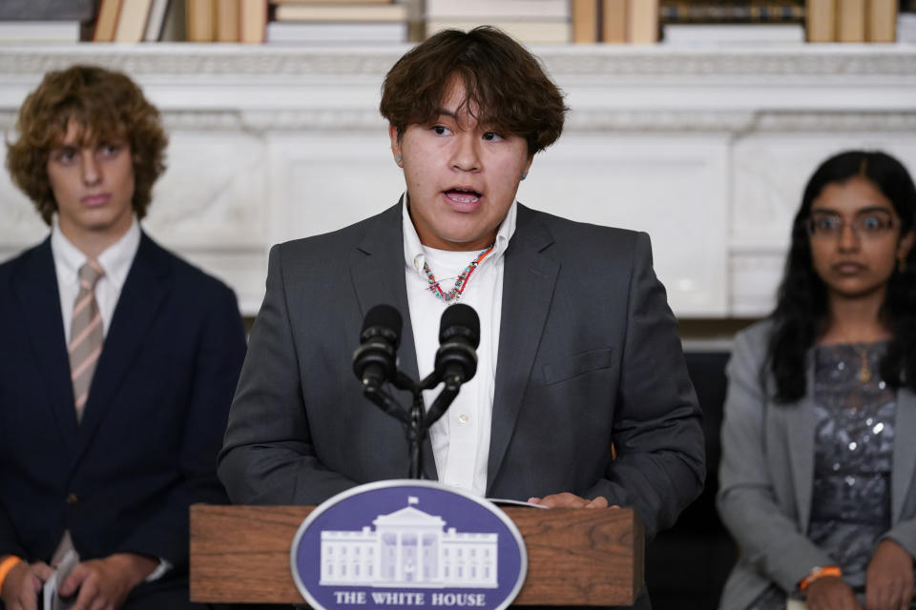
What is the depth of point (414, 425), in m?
6.02
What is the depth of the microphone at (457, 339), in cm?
599.7
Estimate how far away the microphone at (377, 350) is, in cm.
599.4
